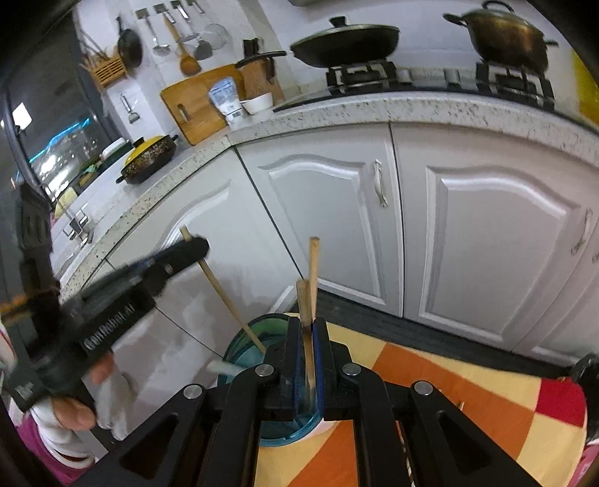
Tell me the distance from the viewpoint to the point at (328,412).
About 2.6 inches from the camera.
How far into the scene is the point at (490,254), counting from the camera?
Around 14.5 inches.
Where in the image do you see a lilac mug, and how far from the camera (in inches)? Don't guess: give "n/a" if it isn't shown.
n/a
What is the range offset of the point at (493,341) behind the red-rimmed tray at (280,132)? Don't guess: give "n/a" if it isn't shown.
n/a
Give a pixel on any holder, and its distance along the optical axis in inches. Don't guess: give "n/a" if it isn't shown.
(243,337), 8.8 inches
